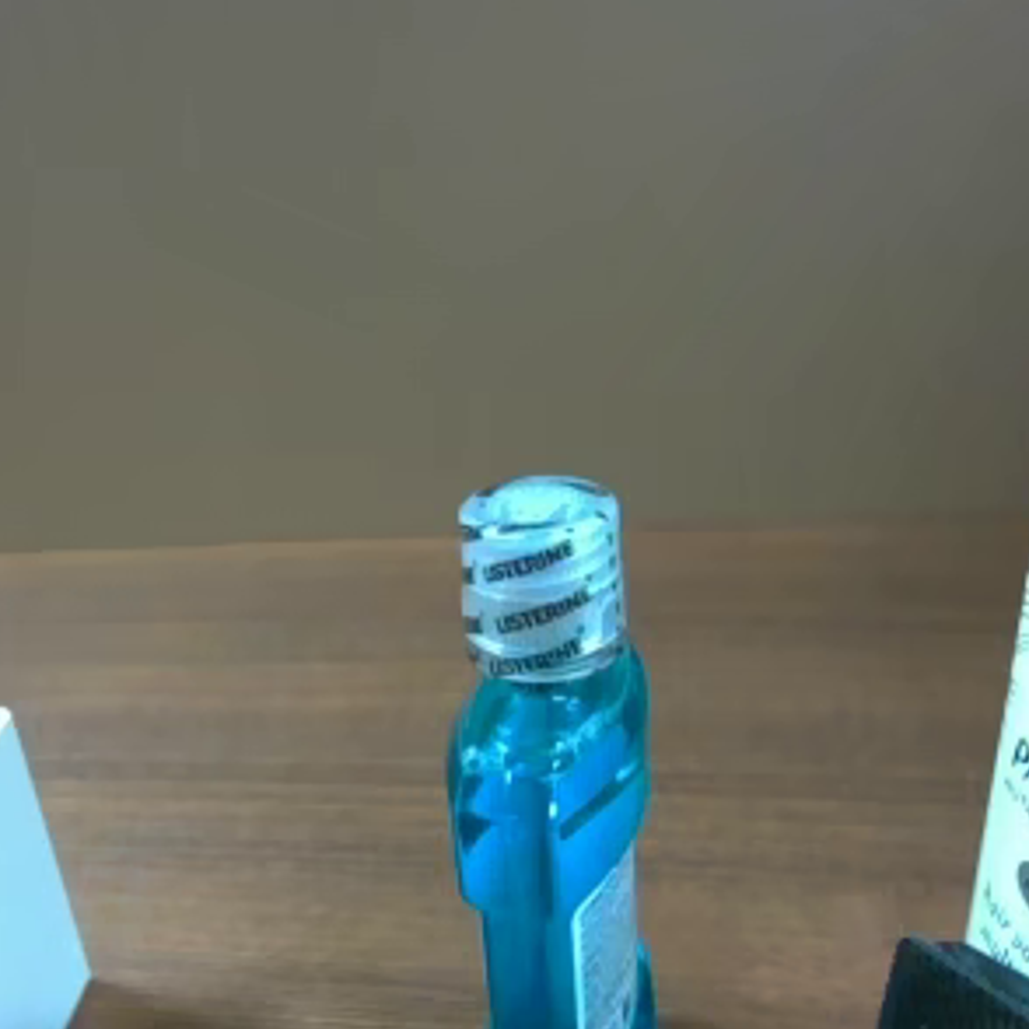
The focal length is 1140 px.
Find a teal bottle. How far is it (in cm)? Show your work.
Position in the image: (554, 726)
Endpoints: (457, 843), (636, 839)
Size in pixels = √((636 - 457)² + (843 - 839)²) = 179 px
Physical size ≈ 3.6 cm
Depth = focal length × physical size / size in pixels = 1140 × 3.6 / 179 = 22.9 cm
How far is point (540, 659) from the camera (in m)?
0.22
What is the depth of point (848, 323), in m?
0.53
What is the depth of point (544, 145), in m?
0.52
